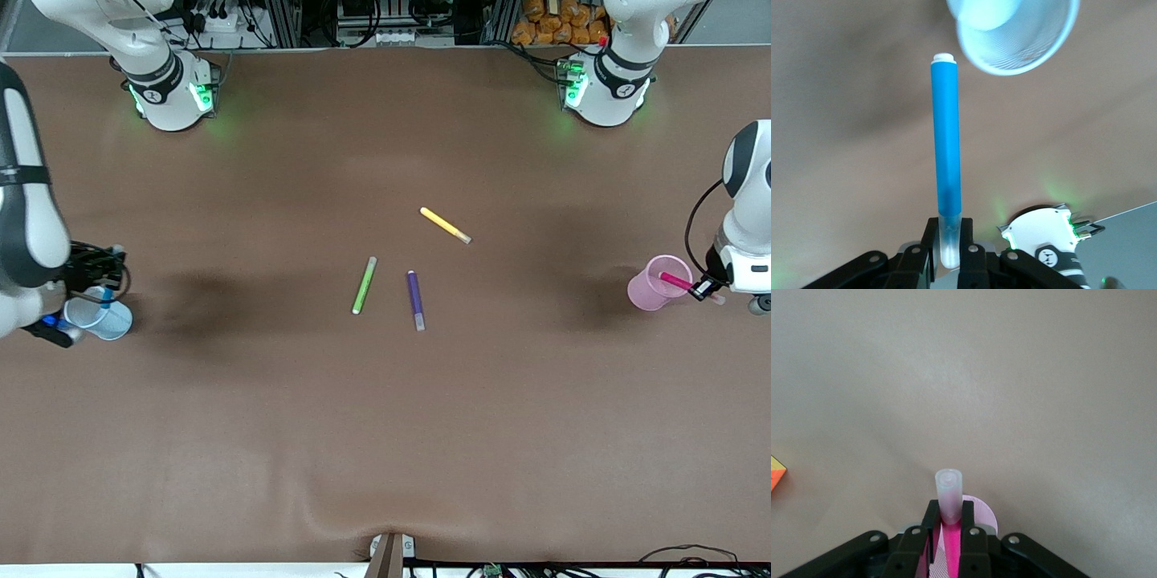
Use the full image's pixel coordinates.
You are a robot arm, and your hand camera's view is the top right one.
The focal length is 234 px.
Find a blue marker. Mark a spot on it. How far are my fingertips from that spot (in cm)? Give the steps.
Where the fingertips would meet: pixel (949, 230), depth ≈ 16.4 cm
Blue marker: pixel (946, 150), depth ≈ 13.2 cm
Ahead = object depth - fingertip depth = 13.2 - 16.4 = -3.2 cm
Right of the fingertips ≈ 0.0 cm
Down from the fingertips ≈ -5.7 cm
Distance = √(ahead² + right² + down²) = √((-3.2)² + 0.0² + (-5.7)²) = 6.5 cm
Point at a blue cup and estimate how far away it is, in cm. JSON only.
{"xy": [1015, 36], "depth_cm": 23.7}
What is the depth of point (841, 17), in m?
0.233
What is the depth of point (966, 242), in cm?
12.5
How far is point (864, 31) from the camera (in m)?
0.245
